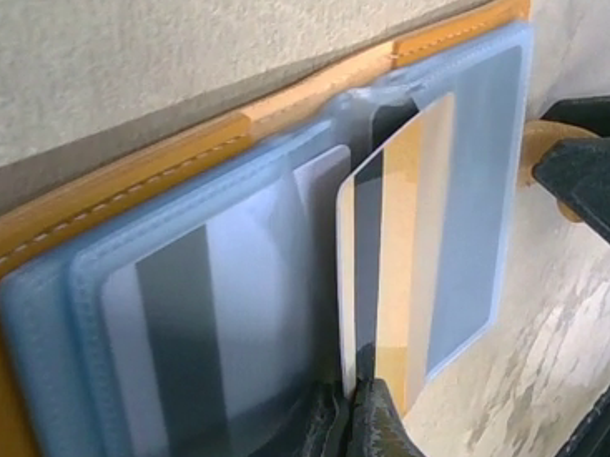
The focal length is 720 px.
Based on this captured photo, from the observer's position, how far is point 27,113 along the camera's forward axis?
0.093 metres

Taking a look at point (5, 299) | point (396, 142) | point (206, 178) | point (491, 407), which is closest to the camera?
point (5, 299)

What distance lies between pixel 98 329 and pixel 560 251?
22.0 centimetres

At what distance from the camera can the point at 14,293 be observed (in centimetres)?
8.8

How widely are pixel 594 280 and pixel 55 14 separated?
295 mm

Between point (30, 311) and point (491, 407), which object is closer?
point (30, 311)

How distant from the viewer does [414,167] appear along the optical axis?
0.496 feet

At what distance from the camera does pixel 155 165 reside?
10.5 centimetres

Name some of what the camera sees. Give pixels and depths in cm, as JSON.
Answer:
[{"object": "grey striped card", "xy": [203, 319], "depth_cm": 11.3}, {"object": "gold-brown credit card", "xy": [401, 253], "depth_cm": 15.8}]

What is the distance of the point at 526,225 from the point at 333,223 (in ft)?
0.404

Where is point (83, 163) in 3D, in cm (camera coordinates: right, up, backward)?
(-2.9, 0.9, -10.1)

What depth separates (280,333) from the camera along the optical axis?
131 mm

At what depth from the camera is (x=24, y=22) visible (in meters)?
0.089

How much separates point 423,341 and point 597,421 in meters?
0.317

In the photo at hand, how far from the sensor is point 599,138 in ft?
0.603

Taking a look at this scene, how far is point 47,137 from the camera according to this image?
3.79 inches

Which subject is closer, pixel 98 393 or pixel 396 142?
pixel 98 393

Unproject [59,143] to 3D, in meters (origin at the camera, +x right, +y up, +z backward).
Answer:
(-0.031, 0.011, -0.098)
